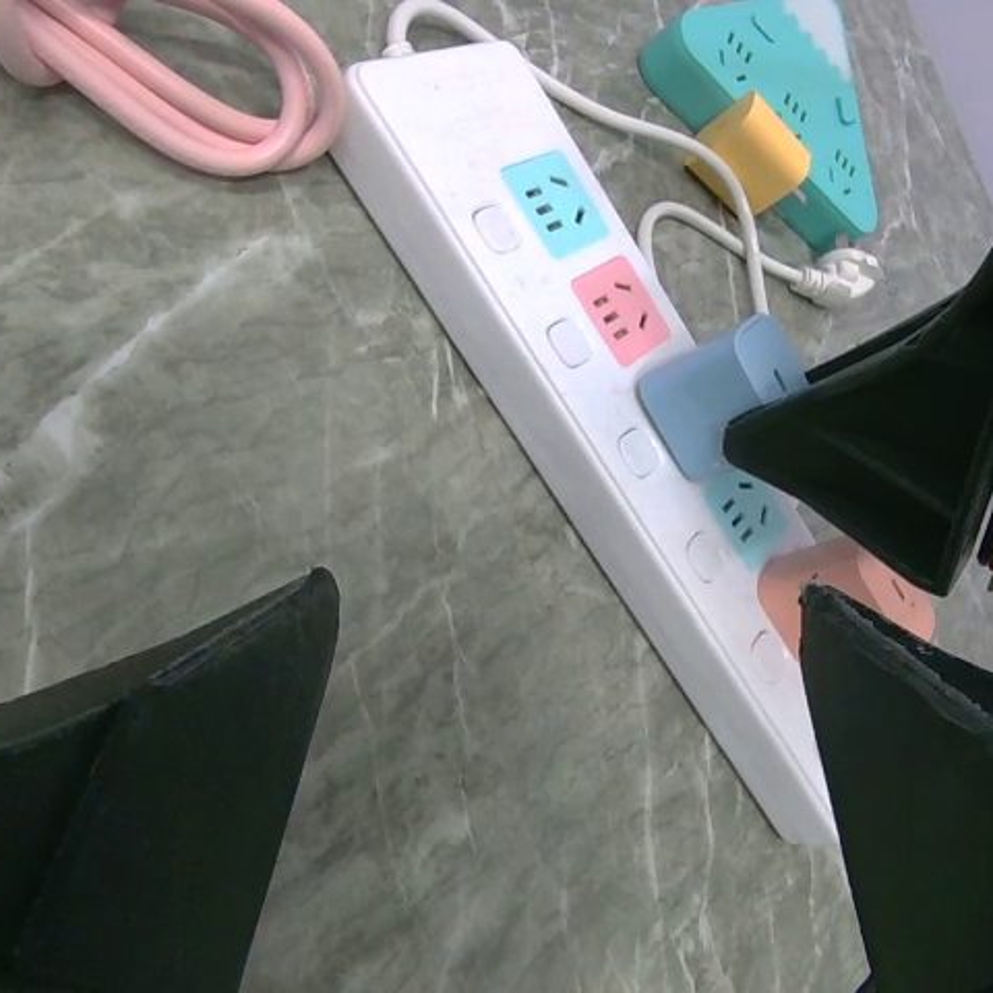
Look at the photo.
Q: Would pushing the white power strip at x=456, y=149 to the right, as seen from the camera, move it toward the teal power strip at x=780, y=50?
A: Yes.
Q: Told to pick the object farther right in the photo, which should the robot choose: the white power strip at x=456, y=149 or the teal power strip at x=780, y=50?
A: The teal power strip.
